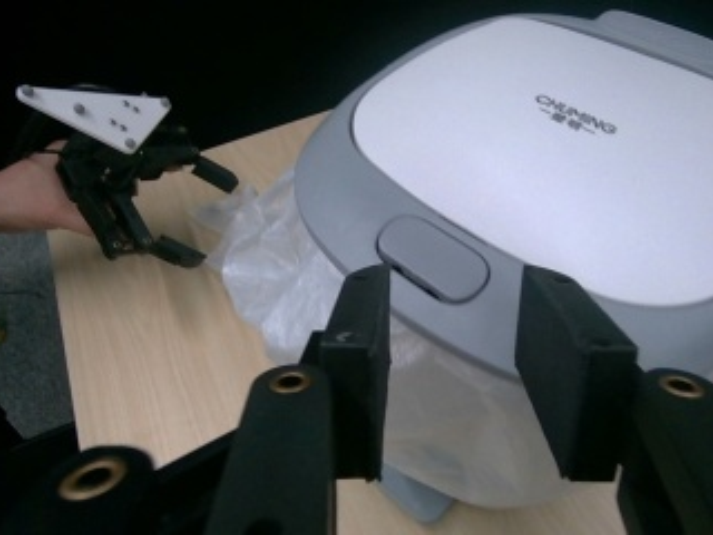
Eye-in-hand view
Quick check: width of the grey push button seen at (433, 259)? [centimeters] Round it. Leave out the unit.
2
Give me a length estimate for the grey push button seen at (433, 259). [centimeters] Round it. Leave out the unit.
4
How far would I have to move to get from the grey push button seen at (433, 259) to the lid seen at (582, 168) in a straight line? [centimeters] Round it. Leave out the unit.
7
